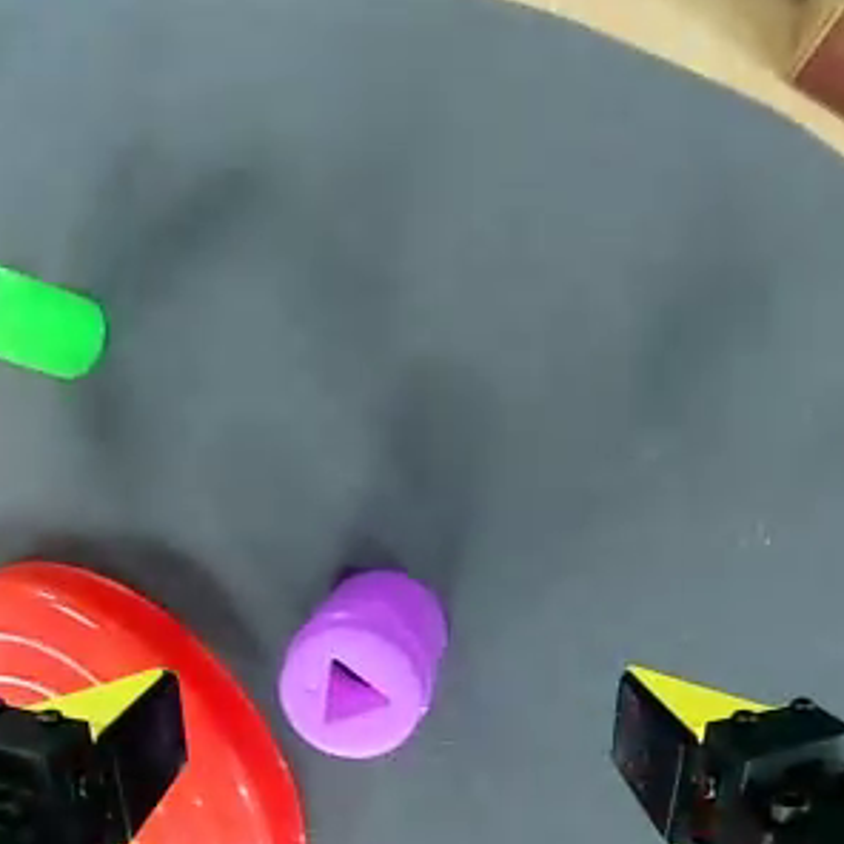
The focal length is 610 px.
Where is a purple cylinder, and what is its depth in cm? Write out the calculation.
Location: (363, 665)
Edges: (299, 631), (432, 697)
Span in the image = √((432 - 299)² + (697 - 631)²) = 148 px
Real span ≈ 3.2 cm
Depth = focal length × real span / span in the image = 610 × 3.2 / 148 = 13.2 cm
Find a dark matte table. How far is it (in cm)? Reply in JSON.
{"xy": [682, 232], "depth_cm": 16.1}
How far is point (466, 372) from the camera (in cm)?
16.7
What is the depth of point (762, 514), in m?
0.158
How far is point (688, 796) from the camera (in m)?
0.074
